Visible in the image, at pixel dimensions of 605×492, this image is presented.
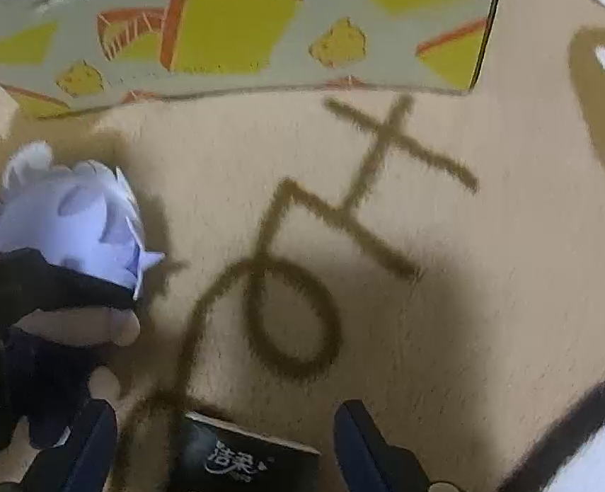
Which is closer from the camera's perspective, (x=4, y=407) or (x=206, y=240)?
(x=4, y=407)

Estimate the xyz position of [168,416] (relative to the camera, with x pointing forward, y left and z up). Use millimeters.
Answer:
(146, 48, -63)

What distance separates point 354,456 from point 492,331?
8.1 cm

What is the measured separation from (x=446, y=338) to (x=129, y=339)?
0.380ft

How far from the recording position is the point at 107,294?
0.136m

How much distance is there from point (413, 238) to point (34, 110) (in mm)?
210

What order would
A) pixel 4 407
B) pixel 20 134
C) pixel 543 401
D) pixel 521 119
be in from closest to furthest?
pixel 4 407 → pixel 543 401 → pixel 521 119 → pixel 20 134

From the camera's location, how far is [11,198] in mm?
142

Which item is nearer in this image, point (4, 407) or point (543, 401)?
point (4, 407)

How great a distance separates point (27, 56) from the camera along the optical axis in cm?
16.6

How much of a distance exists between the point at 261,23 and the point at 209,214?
8.3cm

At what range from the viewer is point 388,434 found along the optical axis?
0.139 metres

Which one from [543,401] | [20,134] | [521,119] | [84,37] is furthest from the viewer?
[20,134]

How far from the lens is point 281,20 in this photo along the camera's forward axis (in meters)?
0.161

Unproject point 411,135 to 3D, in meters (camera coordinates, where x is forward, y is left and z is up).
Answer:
(0.185, -0.049, 0.049)

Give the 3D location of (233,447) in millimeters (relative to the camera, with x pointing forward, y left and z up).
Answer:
(122, 20, -61)

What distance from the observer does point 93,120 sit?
0.687 feet

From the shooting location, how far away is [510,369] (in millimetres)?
144

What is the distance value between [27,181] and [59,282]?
0.052m

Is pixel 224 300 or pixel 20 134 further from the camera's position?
pixel 20 134

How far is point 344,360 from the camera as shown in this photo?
0.151 m

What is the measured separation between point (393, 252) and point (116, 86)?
0.154 metres

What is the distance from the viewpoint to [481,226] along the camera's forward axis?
16.6 centimetres
